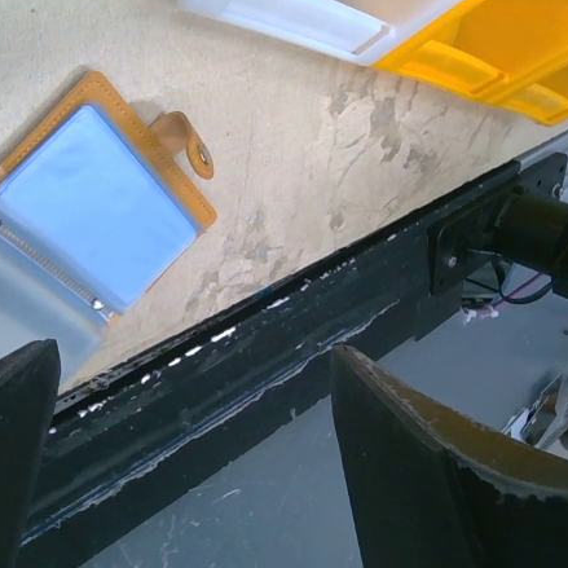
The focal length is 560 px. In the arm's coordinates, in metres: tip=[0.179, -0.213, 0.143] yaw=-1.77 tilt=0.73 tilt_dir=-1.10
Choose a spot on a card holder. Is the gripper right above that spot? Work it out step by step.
Card holder: pixel (36, 263)
Spot straight below the gripper: (34, 221)
Error right in the picture ≈ -0.001 m
Error up in the picture ≈ -0.021 m
Picture right, in the arm's axes = (cos(yaw), sin(yaw)) = (cos(-1.77), sin(-1.77)) = (-0.198, -0.980)
Picture up, in the arm's axes = (-sin(yaw), cos(yaw)) = (0.980, -0.198)
Move = error right * picture right + error up * picture up = -0.001 * (-0.198, -0.980) + (-0.021) * (0.980, -0.198) = (-0.020, 0.005) m
Target = tip + move = (0.179, -0.213) + (-0.020, 0.005) = (0.159, -0.208) m
Length of the move = sqrt((-0.020)^2 + 0.005^2) = 0.021 m
Lined up (within 0.02 m)? 0.021 >= 0.02, so no
